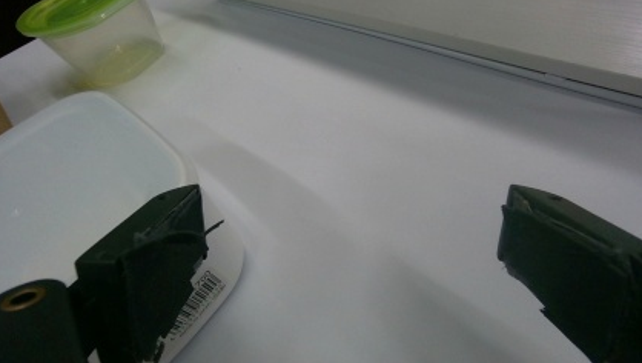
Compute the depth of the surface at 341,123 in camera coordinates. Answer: 0.207 m
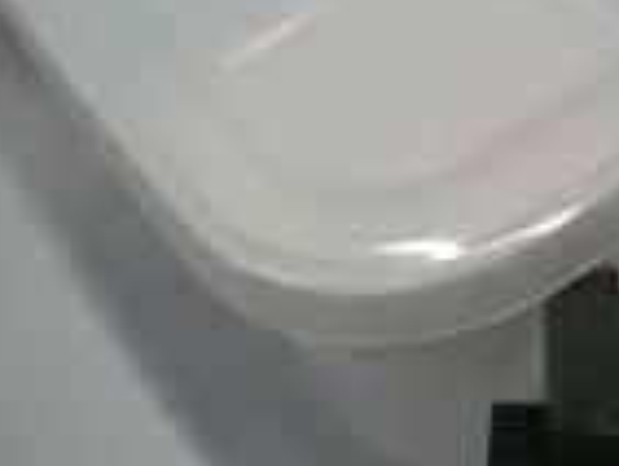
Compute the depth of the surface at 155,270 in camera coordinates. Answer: 0.193 m
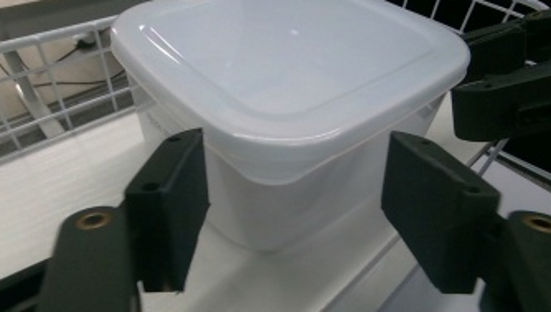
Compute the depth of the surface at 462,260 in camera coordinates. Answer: 0.078 m
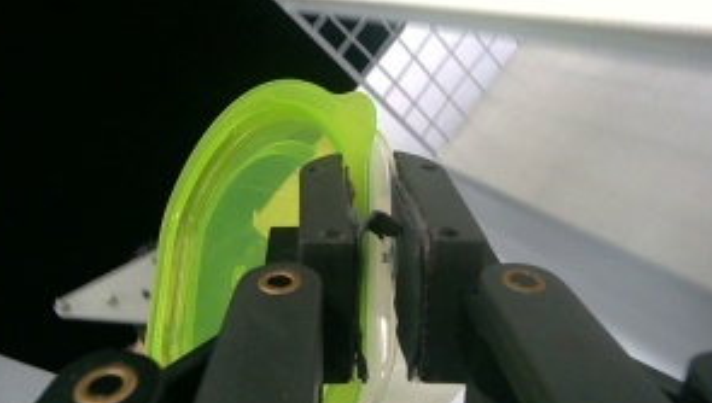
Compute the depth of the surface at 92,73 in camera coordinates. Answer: 1.017 m
